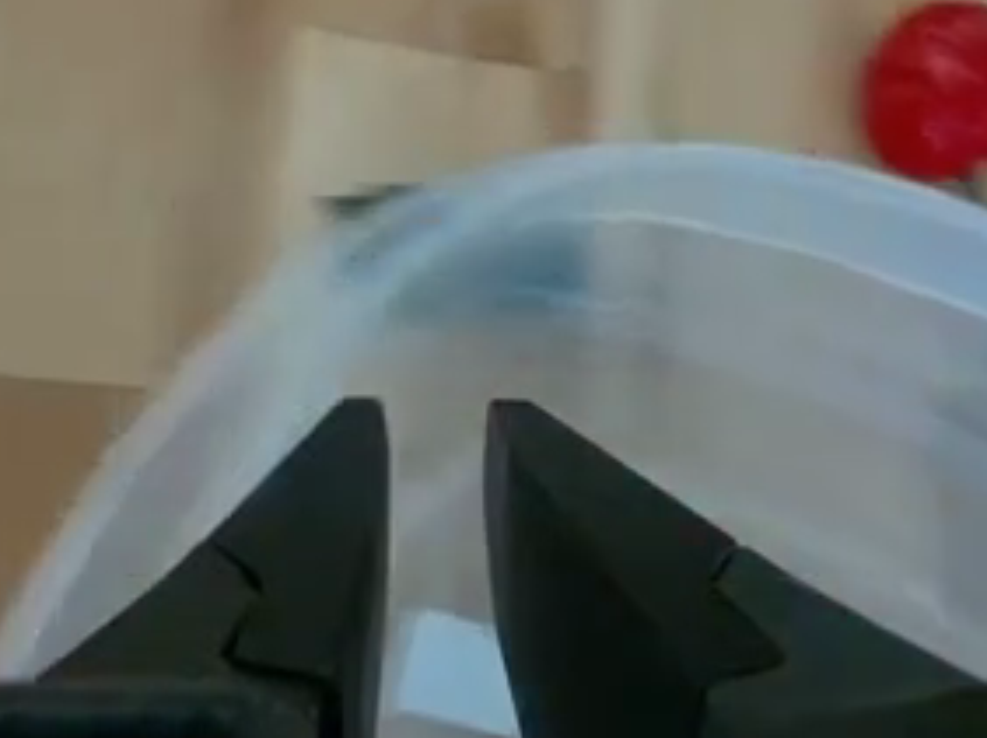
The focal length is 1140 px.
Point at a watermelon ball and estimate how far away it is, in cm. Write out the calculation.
Location: (953, 75)
Edges: (953, 1), (953, 180)
Size in pixels = 180 − 1 = 179 px
Physical size ≈ 2.7 cm
Depth = focal length × physical size / size in pixels = 1140 × 2.7 / 179 = 17.2 cm
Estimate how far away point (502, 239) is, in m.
0.156
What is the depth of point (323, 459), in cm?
9.1
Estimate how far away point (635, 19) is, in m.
0.165
